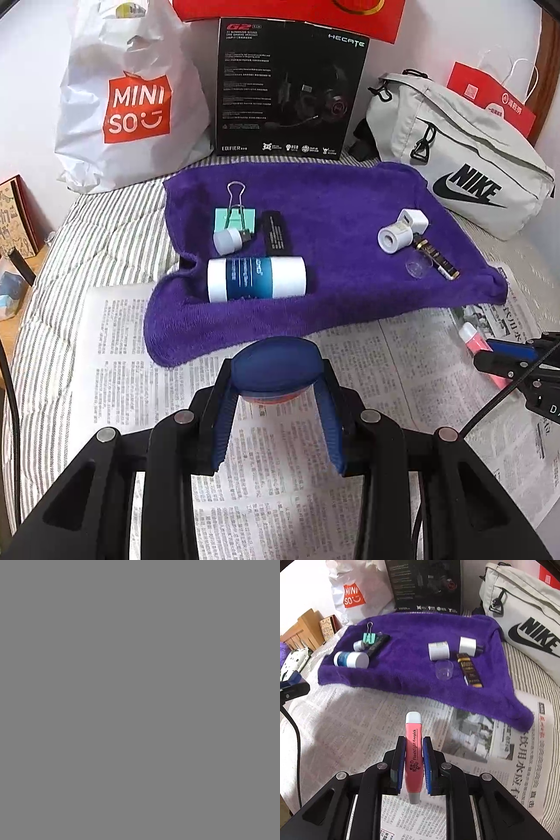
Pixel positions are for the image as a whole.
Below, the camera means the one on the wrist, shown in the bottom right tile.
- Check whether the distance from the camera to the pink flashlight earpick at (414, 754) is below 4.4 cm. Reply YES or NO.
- NO
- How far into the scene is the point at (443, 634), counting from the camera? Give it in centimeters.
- 26.1 cm
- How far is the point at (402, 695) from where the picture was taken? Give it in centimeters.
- 19.5 cm
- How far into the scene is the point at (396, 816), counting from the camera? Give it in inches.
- 4.1 in
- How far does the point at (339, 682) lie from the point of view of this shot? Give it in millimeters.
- 228 mm
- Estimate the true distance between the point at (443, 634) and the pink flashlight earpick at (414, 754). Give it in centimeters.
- 25.1 cm
